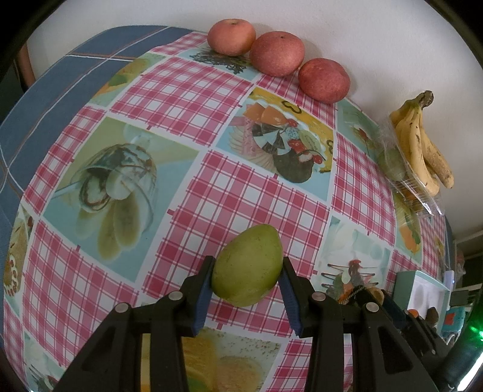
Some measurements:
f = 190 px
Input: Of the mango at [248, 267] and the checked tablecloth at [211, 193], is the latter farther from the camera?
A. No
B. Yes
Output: B
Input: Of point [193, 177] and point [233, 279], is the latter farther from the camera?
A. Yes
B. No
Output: B
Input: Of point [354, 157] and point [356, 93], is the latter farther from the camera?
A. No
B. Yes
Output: B
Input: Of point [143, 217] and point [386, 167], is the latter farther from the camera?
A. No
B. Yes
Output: B
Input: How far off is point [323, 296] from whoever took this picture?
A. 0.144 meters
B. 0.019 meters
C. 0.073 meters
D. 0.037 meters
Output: C
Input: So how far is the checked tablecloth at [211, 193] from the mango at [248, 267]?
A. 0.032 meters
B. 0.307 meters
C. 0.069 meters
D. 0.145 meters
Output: C
